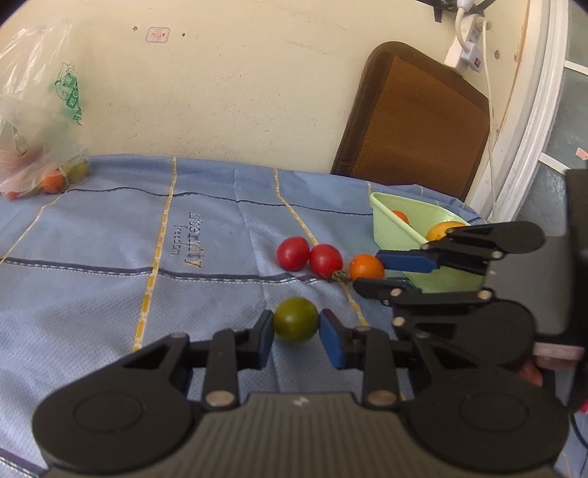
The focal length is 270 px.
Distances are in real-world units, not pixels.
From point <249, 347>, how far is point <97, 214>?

238 mm

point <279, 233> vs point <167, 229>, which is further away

point <279, 233>

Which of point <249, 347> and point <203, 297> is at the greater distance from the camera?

point <203, 297>

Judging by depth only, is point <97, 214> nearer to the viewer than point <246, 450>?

no

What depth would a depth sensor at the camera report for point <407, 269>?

214 mm

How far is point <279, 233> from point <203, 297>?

123 mm

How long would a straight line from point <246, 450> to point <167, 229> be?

234 mm

